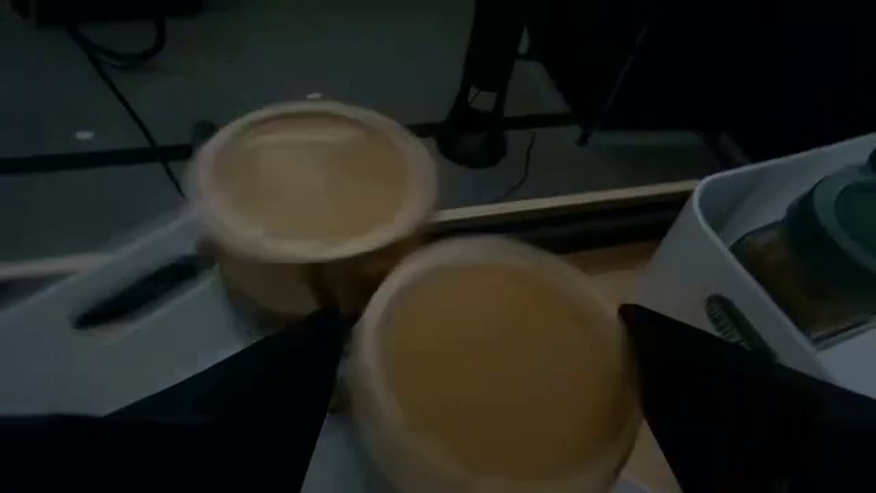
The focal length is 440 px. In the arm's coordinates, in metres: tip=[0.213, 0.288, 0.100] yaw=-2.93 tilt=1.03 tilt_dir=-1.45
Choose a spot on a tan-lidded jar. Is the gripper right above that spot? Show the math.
Tan-lidded jar: pixel (315, 189)
Spot straight below the gripper: (482, 327)
Error right in the image ≈ -0.044 m
Error up in the image ≈ 0.025 m
Image right, in the arm's axes = (cos(yaw), sin(yaw)) = (cos(-2.93), sin(-2.93)) = (-0.978, -0.210)
Image up, in the arm's axes = (-sin(yaw), cos(yaw)) = (0.210, -0.978)
Move = error right · image right + error up · image up = -0.044 · (-0.978, -0.210) + 0.025 · (0.210, -0.978) = (0.048, -0.015) m
New position = tip + move = (0.213, 0.288) + (0.048, -0.015) = (0.261, 0.273) m
Length of the move = √(0.048² + (-0.015)²) = 0.050 m
Lined up (within 0.02 m)? 0.050 ≥ 0.02, so no
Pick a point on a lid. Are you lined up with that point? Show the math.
Lid: pixel (831, 225)
Spot straight below the gripper: (482, 327)
Error right in the image ≈ 0.104 m
Error up in the image ≈ 0.034 m
Image right, in the arm's axes = (cos(yaw), sin(yaw)) = (cos(-2.93), sin(-2.93)) = (-0.978, -0.210)
Image up, in the arm's axes = (-sin(yaw), cos(yaw)) = (0.210, -0.978)
Move = error right · image right + error up · image up = 0.104 · (-0.978, -0.210) + 0.034 · (0.210, -0.978) = (-0.095, -0.055) m
New position = tip + move = (0.213, 0.288) + (-0.095, -0.055) = (0.118, 0.233) m
Length of the move = √((-0.095)² + (-0.055)²) = 0.110 m
Lined up (within 0.02 m)? 0.110 ≥ 0.02, so no
